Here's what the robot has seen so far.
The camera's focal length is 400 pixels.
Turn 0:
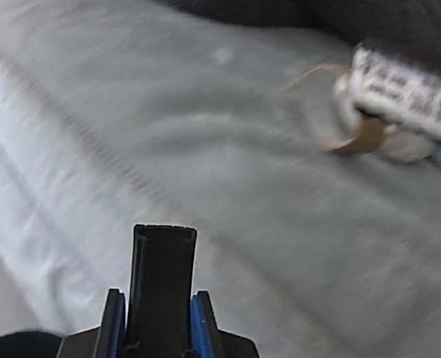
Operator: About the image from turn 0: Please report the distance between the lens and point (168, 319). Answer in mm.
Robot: approximately 108 millimeters
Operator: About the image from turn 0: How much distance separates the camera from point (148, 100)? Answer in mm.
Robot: approximately 209 millimeters
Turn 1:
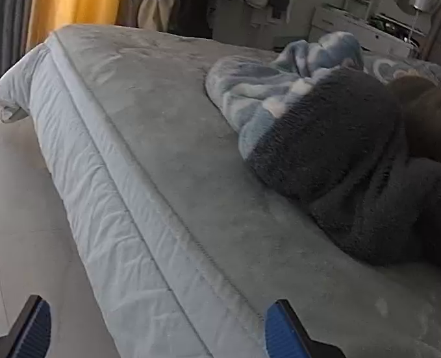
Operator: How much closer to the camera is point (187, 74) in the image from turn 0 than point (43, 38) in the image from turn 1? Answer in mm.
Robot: 1354 millimeters
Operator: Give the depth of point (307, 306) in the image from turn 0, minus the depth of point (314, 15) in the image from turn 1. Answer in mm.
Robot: -2361 millimeters
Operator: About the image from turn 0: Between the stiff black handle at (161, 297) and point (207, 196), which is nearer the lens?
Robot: the stiff black handle at (161, 297)
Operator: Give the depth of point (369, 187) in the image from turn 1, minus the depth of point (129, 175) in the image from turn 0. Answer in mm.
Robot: 220 millimeters
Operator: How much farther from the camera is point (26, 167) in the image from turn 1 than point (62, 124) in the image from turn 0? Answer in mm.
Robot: 932 millimeters
